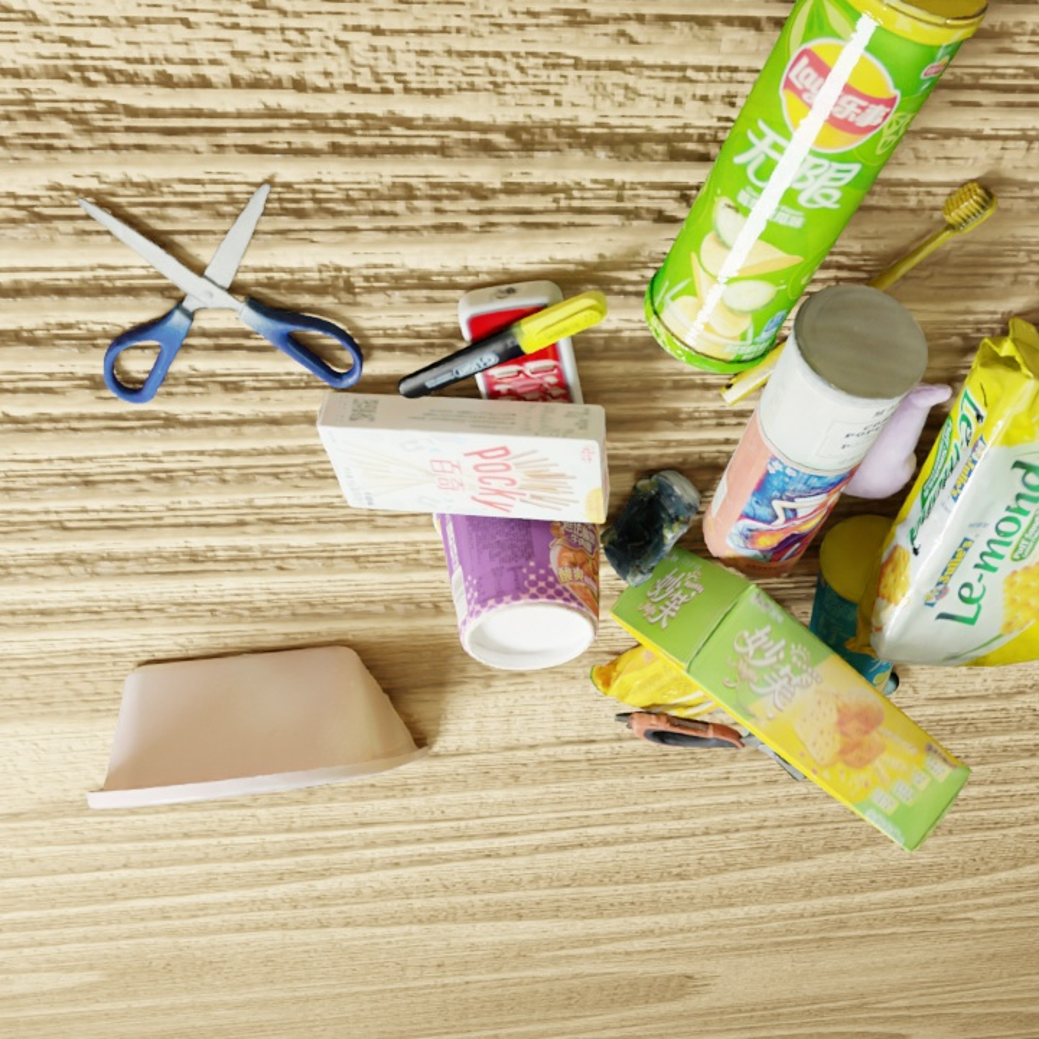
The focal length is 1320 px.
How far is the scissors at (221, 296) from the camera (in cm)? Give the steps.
Opposite edges: (102, 359), (363, 359)
True size across the line of sight ≈ 13.2 cm
Size in pixels = 363 - 102 = 261 px
Depth = focal length × true size / size in pixels = 1320 × 13.2 / 261 = 66.8 cm
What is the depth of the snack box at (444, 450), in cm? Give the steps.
Opposite edges: (322, 446), (606, 463)
True size across the line of sight ≈ 16.2 cm
Size in pixels = √((606 - 322)² + (463 - 446)²) = 285 px
Depth = focal length × true size / size in pixels = 1320 × 16.2 / 285 = 75.0 cm
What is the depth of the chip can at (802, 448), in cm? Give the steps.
Opposite edges: (882, 291), (752, 574)
True size across the line of sight ≈ 17.7 cm
Size in pixels = √((882 - 752)² + (574 - 291)²) = 311 px
Depth = focal length × true size / size in pixels = 1320 × 17.7 / 311 = 75.1 cm
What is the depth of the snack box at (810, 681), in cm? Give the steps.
Opposite edges: (652, 574), (945, 814)
True size across the line of sight ≈ 24.8 cm
Size in pixels = √((945 - 652)² + (814 - 574)²) = 379 px
Depth = focal length × true size / size in pixels = 1320 × 24.8 / 379 = 86.4 cm
